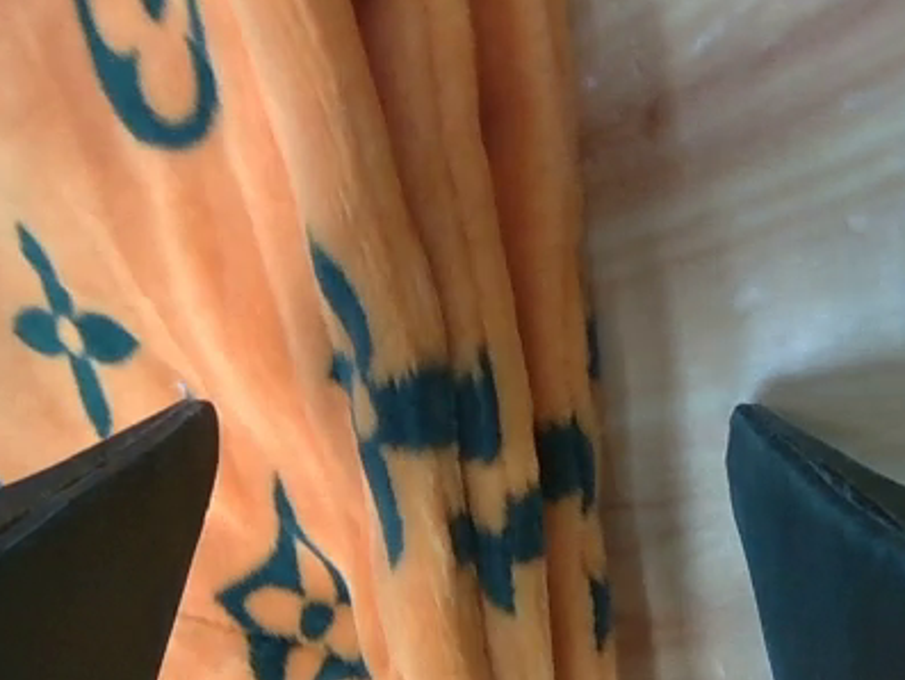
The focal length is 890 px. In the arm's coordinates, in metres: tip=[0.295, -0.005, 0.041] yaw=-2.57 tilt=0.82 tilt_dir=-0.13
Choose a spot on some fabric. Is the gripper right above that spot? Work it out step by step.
Fabric: at (178, 65)
Spot straight below the gripper: (470, 425)
Gap right in the image ≈ -0.064 m
Gap up in the image ≈ 0.056 m
Image right, in the arm's axes = (cos(yaw), sin(yaw)) = (cos(-2.57), sin(-2.57)) = (-0.841, -0.541)
Image up, in the arm's axes = (-sin(yaw), cos(yaw)) = (0.541, -0.841)
Move = gap right · image right + gap up · image up = -0.064 · (-0.841, -0.541) + 0.056 · (0.541, -0.841) = (0.084, -0.012) m
Target = tip + move = (0.295, -0.005) + (0.084, -0.012) = (0.379, -0.017) m
Length of the move = √(0.084² + (-0.012)²) = 0.085 m
Lined up (within 0.02 m)? 0.085 ≥ 0.02, so no
